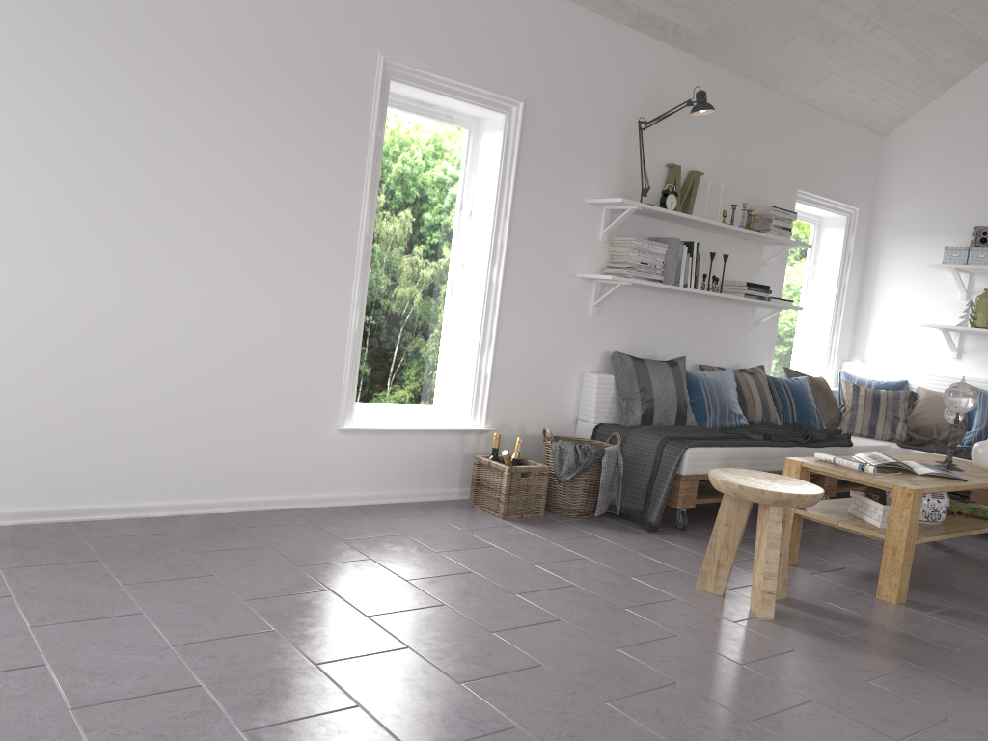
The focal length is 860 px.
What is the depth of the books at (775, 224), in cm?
559.9
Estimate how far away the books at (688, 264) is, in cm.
508.1
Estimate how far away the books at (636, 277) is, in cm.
490.0
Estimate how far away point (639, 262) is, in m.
4.896
